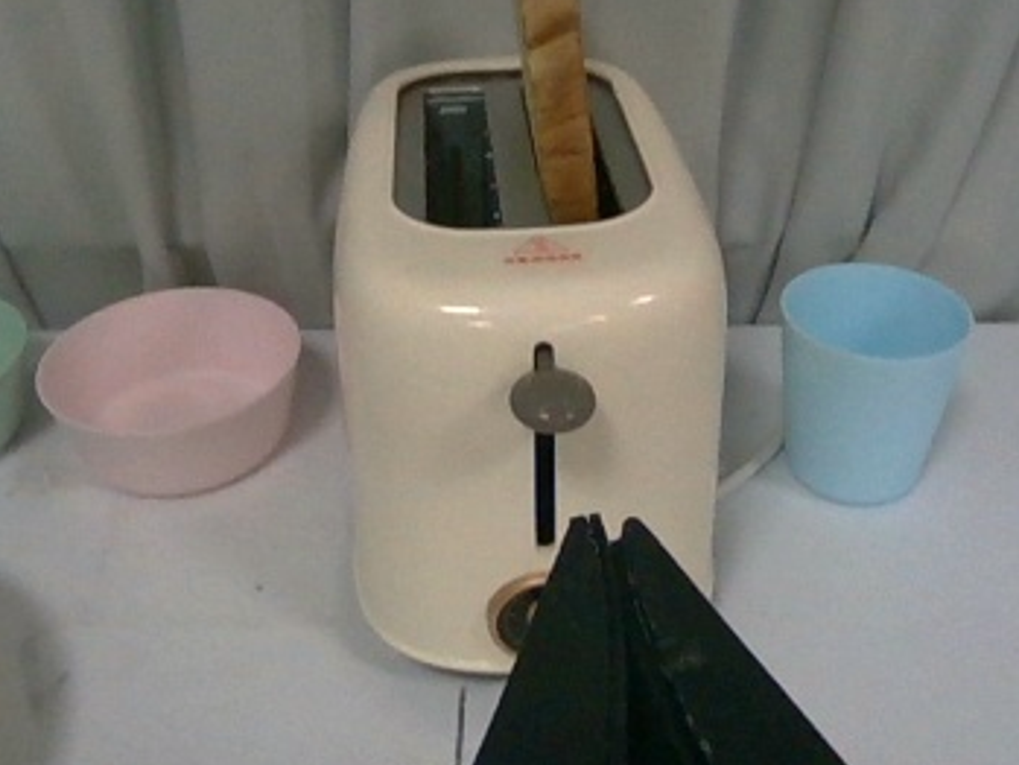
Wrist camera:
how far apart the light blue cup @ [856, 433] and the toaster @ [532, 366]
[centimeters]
19.2
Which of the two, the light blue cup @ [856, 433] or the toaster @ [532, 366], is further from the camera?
light blue cup
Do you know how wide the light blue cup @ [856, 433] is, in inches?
2.6
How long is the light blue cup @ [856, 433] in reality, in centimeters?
10.2
